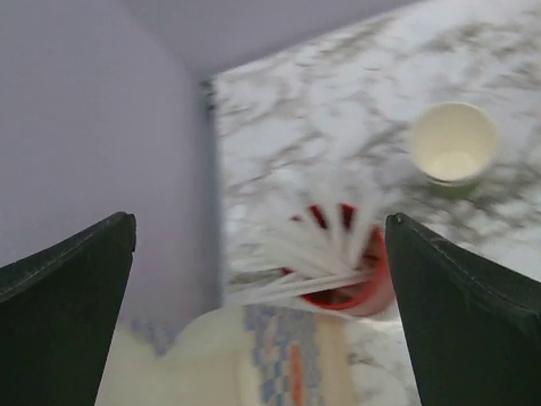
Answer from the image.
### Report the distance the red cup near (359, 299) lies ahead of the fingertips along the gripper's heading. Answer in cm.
10.1

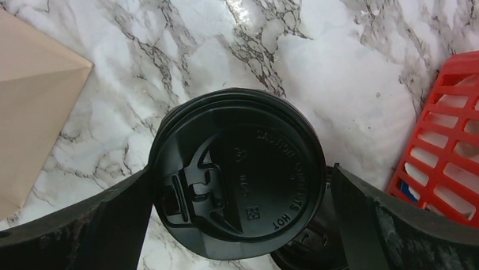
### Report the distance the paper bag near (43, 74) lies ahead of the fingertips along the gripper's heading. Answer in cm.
7.0

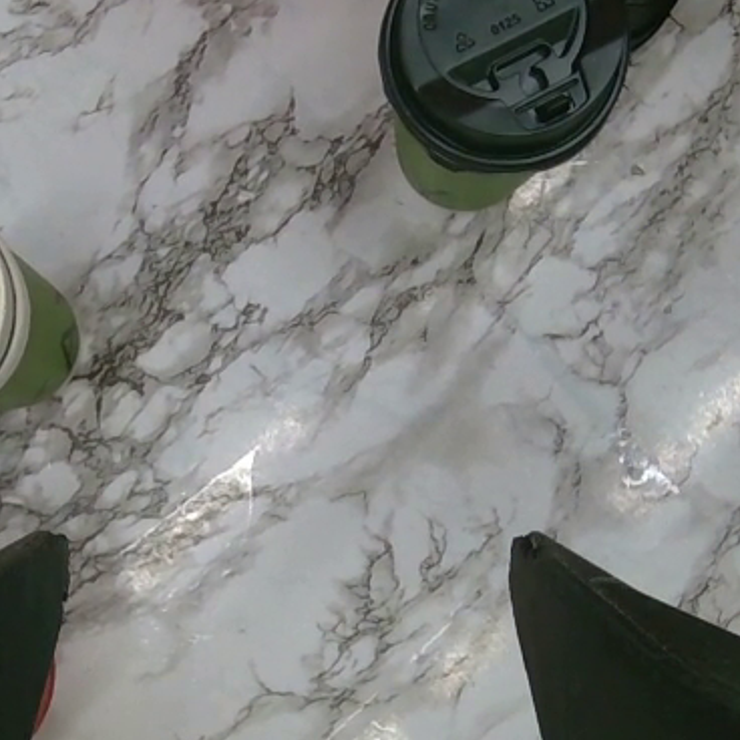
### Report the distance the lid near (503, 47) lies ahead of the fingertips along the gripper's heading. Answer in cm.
20.1

